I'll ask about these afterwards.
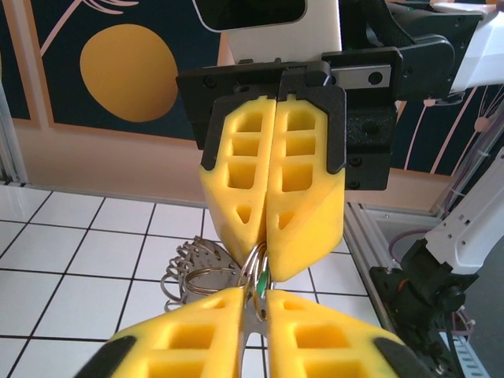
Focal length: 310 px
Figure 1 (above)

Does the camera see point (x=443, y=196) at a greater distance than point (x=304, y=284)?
Yes.
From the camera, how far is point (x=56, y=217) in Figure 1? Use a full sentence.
Relative to the camera, point (x=56, y=217) in Figure 1 sits at a depth of 56.0 centimeters.
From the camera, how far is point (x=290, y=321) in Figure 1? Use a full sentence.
The distance between the lens and point (x=290, y=321) in Figure 1 is 7.1 centimeters.
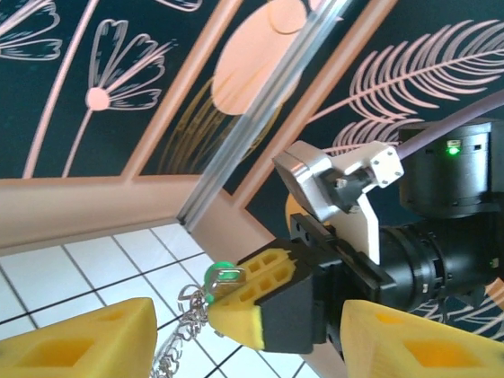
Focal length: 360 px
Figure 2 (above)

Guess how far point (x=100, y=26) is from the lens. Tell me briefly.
The camera sees point (x=100, y=26) at a depth of 39.9 centimeters.
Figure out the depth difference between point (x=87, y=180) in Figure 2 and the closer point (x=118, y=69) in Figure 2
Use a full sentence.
Depth-wise, point (x=87, y=180) in Figure 2 exceeds point (x=118, y=69) in Figure 2 by 9.6 centimeters.
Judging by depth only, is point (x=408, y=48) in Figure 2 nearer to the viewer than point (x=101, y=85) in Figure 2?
No.
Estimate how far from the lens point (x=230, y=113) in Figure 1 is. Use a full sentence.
The distance between the lens and point (x=230, y=113) in Figure 1 is 12.7 centimeters.
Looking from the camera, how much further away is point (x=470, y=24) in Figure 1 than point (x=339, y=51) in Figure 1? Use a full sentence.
How much farther point (x=470, y=24) in Figure 1 is than point (x=339, y=51) in Figure 1 from the camera: 6.0 centimeters.
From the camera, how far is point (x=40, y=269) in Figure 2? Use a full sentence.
As far as I can tell, point (x=40, y=269) in Figure 2 is 50.0 centimeters from the camera.
